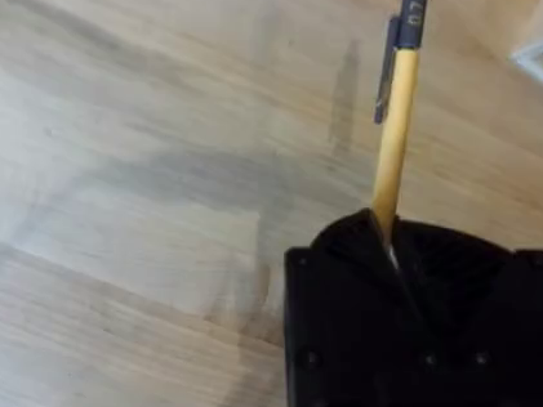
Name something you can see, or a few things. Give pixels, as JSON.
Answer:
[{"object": "yellow-orange pen", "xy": [394, 139]}]

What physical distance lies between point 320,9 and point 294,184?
0.12m

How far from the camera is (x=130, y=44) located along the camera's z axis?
0.963 feet

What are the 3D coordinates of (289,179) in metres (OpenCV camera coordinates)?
(0.012, -0.015, 0.304)

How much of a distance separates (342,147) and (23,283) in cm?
21.4

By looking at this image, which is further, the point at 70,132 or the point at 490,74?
the point at 490,74

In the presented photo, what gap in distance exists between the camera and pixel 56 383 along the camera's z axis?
28.1 cm

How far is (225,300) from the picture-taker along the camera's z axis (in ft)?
0.97

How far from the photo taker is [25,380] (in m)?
0.28

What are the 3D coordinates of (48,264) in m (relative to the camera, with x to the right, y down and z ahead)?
(-0.134, 0.037, 0.283)

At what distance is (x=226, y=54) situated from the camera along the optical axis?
30.1 centimetres

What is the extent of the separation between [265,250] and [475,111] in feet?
0.57

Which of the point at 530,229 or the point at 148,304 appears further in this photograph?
the point at 530,229

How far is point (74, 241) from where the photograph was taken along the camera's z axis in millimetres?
285

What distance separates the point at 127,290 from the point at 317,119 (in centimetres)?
16.2

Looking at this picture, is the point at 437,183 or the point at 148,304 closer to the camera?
the point at 148,304

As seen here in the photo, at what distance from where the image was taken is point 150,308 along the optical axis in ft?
0.95

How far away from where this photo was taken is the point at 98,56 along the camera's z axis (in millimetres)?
291
